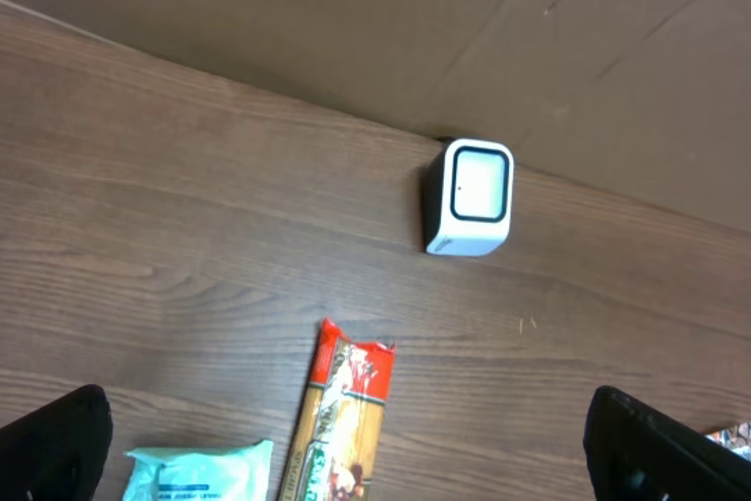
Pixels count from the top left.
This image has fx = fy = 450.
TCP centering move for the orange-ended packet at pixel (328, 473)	left: 1.3 centimeters; down: 30.6 centimeters
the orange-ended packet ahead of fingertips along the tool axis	22.1 centimeters
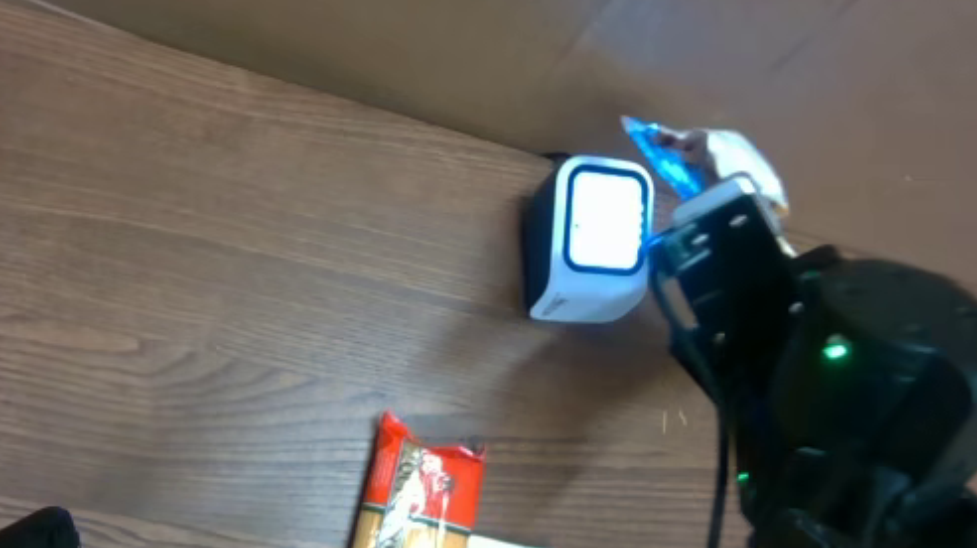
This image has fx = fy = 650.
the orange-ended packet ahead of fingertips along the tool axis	27.7 centimeters
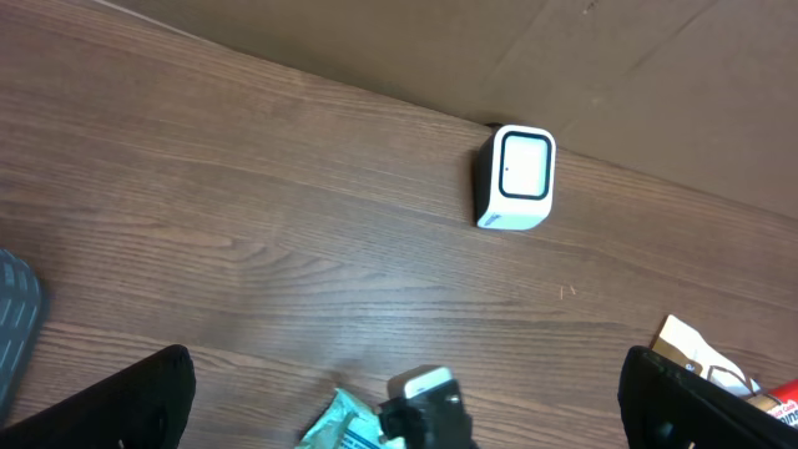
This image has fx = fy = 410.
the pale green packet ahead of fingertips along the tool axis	22.3 centimeters
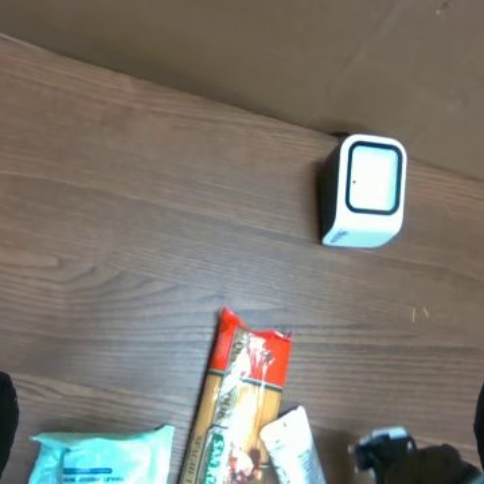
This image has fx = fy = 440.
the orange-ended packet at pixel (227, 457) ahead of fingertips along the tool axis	22.1 centimeters
